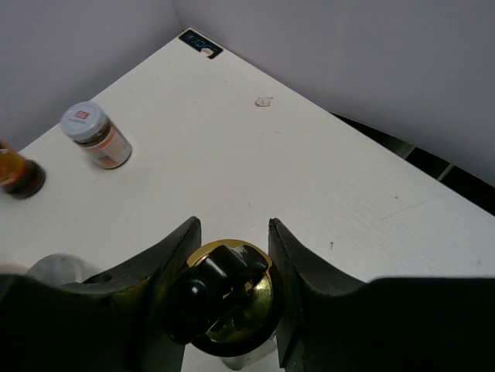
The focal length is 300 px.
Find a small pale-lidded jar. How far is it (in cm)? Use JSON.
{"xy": [85, 123], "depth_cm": 41.7}
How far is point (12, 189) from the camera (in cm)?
46.2
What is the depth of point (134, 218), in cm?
44.8
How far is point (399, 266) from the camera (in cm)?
37.1
